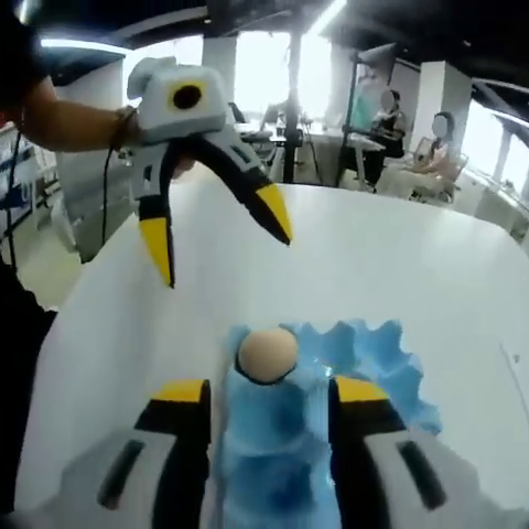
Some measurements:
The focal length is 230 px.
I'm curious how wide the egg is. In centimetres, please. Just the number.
3.9
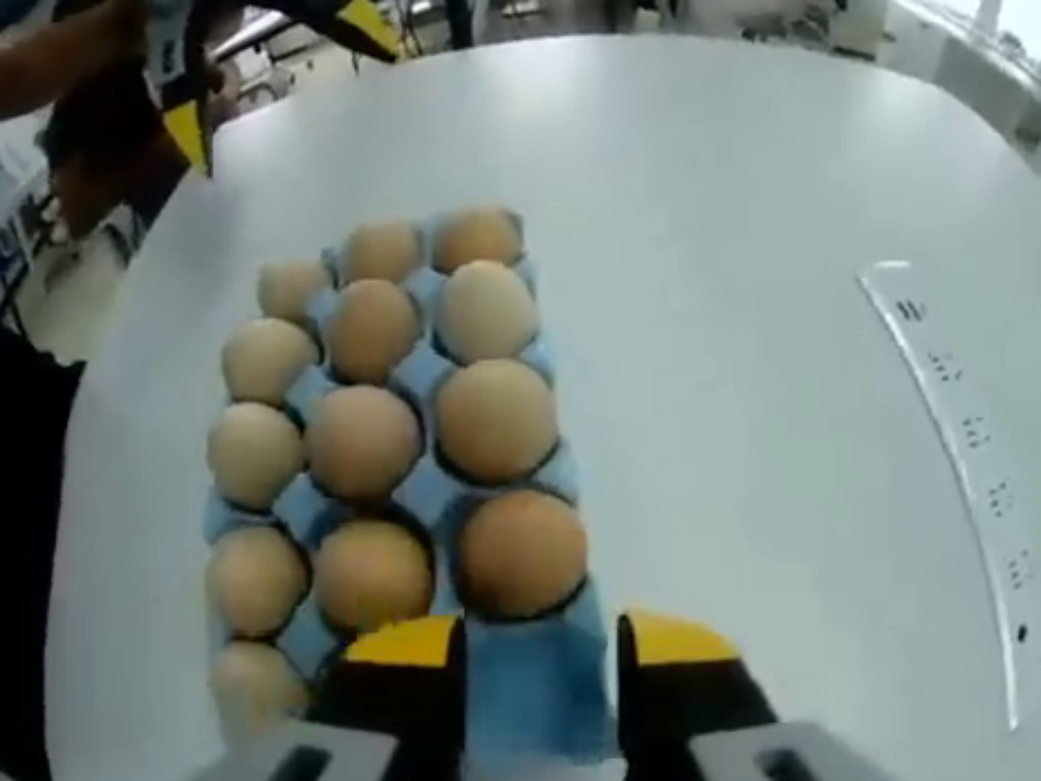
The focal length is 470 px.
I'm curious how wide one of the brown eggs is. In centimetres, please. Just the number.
3.8
